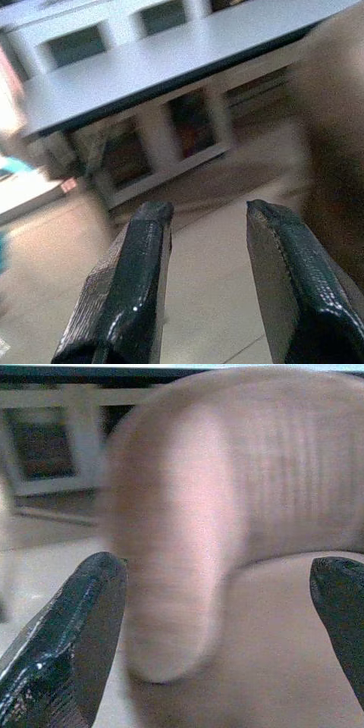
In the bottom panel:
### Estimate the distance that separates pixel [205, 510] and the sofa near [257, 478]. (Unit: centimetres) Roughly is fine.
Roughly 17 cm.

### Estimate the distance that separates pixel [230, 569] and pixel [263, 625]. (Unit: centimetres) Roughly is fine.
Roughly 12 cm.

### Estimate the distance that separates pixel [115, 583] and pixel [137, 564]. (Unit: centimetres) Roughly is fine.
Roughly 27 cm.

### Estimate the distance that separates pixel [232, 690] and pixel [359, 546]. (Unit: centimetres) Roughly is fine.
Roughly 48 cm.

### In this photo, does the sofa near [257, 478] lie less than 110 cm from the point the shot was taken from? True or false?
true

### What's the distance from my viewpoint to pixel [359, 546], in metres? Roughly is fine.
Looks like 0.70 m.

